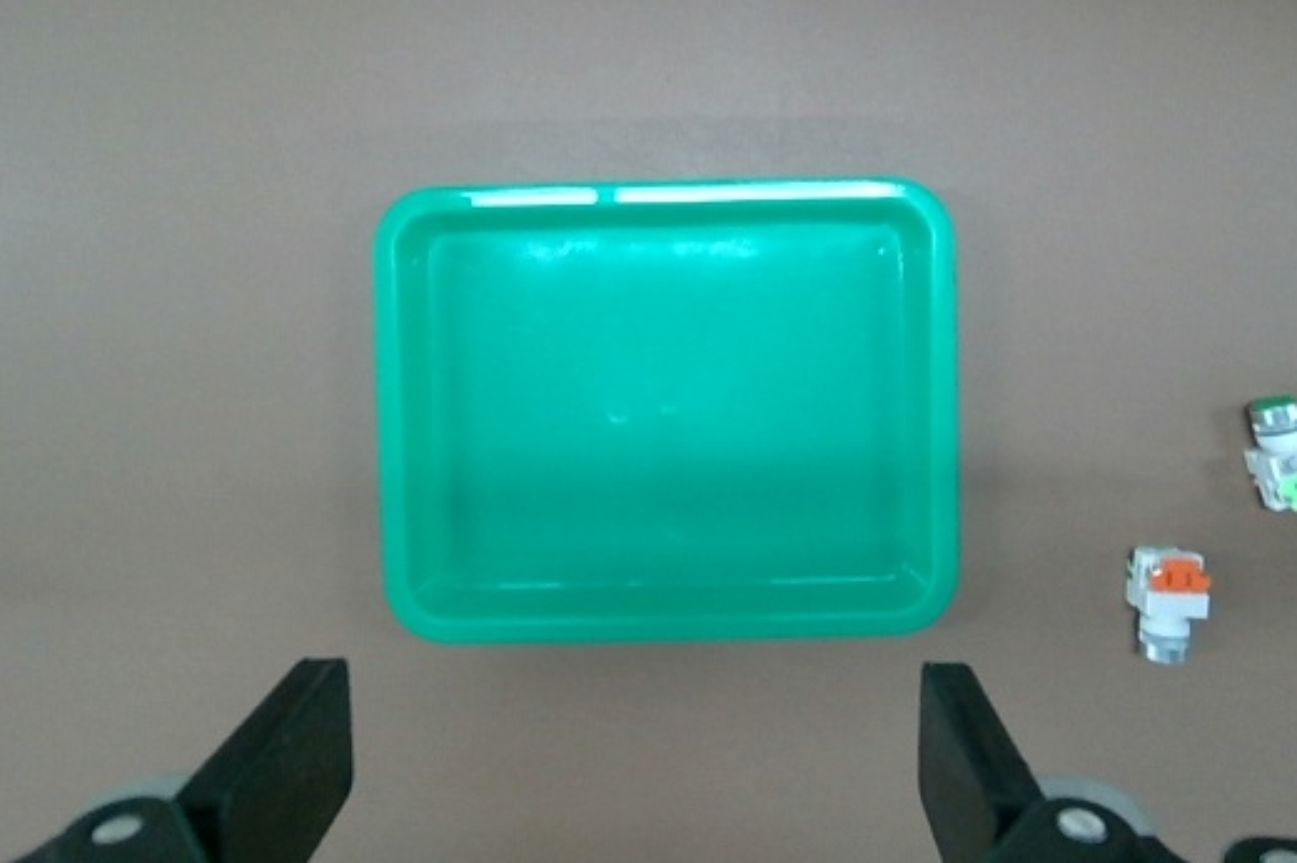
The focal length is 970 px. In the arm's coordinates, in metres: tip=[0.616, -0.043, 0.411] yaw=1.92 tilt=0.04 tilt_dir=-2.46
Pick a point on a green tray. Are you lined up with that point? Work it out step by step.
Green tray: pixel (672, 400)
Spot straight below the gripper: (691, 385)
Offset right in the picture ≈ -0.012 m
Offset up in the picture ≈ -0.009 m
Picture right, in the arm's axes = (cos(yaw), sin(yaw)) = (cos(1.92), sin(1.92)) = (-0.342, 0.940)
Picture up, in the arm's axes = (-sin(yaw), cos(yaw)) = (-0.940, -0.342)
Move = offset right * picture right + offset up * picture up = -0.012 * (-0.342, 0.940) + (-0.009) * (-0.940, -0.342) = (0.013, -0.008) m
Goal = tip + move = (0.616, -0.043) + (0.013, -0.008) = (0.629, -0.051) m
Distance to move = sqrt(0.013^2 + (-0.008)^2) = 0.015 m
Lined up (within 0.02 m)? 0.015 < 0.02, so yes
